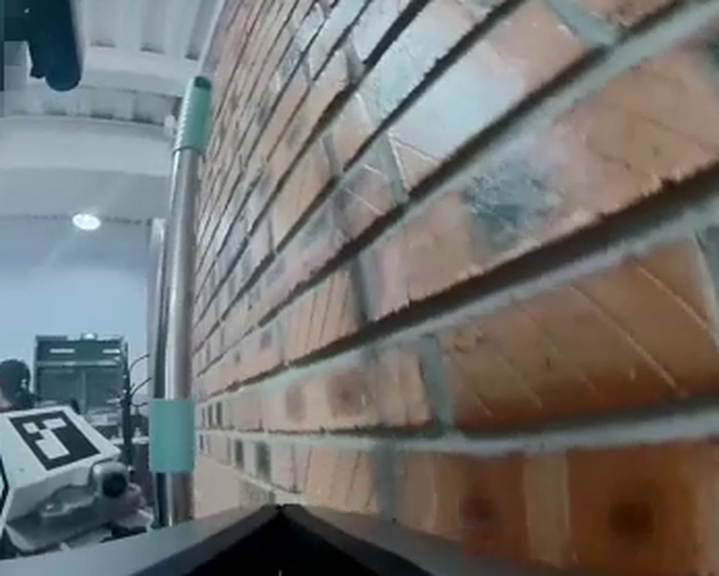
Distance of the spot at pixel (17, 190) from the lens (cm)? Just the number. 110.4
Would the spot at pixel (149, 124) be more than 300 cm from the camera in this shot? nope
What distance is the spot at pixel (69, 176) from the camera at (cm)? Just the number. 121.6
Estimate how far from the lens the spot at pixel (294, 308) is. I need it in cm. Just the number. 27.4
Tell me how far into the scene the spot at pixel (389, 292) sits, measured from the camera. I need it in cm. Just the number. 18.5
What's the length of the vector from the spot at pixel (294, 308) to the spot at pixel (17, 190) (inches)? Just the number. 81.1
